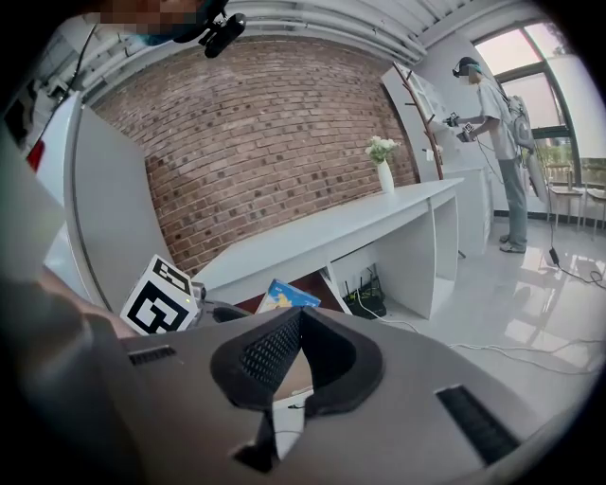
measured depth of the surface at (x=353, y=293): 101.8 centimetres
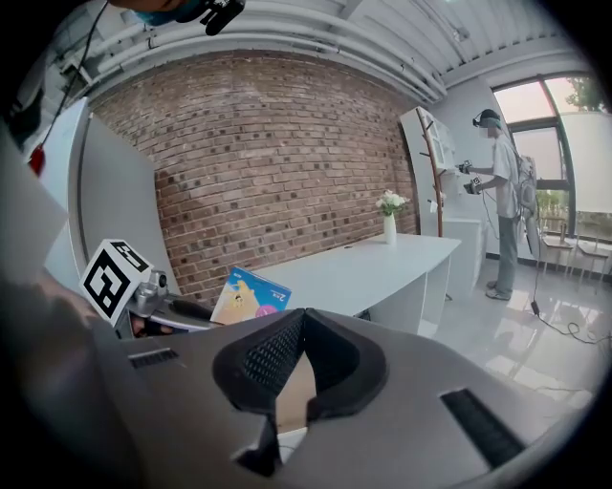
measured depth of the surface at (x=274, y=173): 80.2 centimetres
